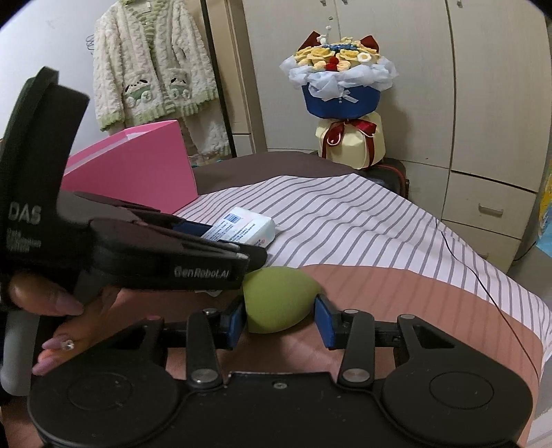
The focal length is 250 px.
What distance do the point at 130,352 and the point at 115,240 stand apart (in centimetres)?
5.2

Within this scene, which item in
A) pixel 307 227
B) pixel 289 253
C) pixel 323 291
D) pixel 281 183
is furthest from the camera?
pixel 281 183

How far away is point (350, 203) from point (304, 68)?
40.5cm

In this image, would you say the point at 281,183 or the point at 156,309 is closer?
the point at 156,309

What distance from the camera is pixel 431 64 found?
50.4 centimetres

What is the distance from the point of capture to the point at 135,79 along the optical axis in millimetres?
747

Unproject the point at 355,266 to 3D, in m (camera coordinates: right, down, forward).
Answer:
(0.059, 0.017, 0.195)

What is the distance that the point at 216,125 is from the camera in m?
1.141

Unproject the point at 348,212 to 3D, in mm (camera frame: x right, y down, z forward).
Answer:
(74, -33, 267)

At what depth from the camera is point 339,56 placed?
1.530ft

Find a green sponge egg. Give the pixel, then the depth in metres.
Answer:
(279, 300), 0.133 metres

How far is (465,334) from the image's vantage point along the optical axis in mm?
131

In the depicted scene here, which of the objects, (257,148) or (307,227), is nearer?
(307,227)

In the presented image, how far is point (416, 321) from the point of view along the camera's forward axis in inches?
3.21

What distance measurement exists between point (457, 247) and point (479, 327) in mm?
119

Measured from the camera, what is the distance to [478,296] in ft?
0.496

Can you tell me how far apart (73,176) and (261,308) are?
228mm

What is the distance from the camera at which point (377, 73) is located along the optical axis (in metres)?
0.444
